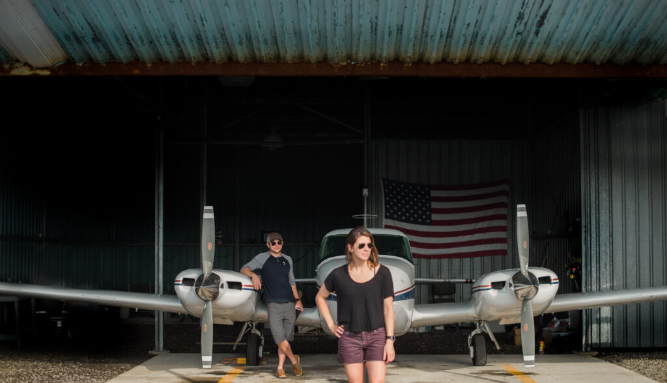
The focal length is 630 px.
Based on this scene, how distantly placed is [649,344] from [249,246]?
1501cm

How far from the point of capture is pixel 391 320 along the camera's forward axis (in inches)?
187

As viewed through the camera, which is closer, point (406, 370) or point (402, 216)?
point (406, 370)

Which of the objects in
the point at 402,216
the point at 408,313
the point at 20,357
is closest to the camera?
the point at 408,313

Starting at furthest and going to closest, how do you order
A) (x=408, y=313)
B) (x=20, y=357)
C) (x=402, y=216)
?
(x=402, y=216)
(x=20, y=357)
(x=408, y=313)

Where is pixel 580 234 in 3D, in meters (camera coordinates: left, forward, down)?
(-5.55, 14.16, 0.97)

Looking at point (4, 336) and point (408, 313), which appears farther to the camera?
point (4, 336)

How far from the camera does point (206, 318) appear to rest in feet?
27.0

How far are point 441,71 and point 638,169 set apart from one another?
16.6 feet

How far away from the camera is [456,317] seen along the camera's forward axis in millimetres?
8969

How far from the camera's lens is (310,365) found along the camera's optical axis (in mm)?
9688

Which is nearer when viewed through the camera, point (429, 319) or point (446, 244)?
point (429, 319)

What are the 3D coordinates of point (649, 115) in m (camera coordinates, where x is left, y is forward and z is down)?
(-5.98, 11.89, -1.44)

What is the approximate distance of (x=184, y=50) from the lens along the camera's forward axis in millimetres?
8922

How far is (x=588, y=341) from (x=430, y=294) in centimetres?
633

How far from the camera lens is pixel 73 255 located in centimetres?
2134

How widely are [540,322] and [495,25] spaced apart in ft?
26.6

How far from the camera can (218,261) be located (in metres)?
23.4

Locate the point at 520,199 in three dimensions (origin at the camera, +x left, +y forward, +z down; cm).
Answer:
(-539, 1812, 23)

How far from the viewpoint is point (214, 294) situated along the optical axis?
8234 mm

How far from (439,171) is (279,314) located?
10.7m

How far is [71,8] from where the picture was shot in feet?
26.9

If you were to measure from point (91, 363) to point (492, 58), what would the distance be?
7.88 meters
